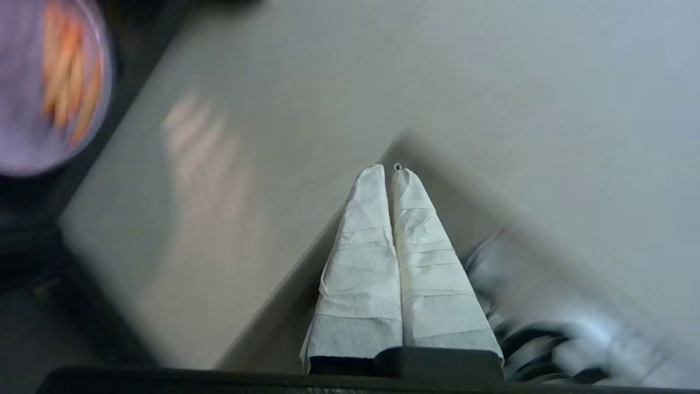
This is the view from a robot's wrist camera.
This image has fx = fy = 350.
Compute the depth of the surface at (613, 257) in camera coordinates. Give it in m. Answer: 0.33 m.
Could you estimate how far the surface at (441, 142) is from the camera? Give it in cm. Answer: 37 cm.
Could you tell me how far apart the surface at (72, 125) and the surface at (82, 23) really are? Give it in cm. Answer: 10 cm.
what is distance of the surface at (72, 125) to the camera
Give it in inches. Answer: 14 in.
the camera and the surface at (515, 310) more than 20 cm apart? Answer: Yes.
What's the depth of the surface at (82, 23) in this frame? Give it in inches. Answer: 14 in.
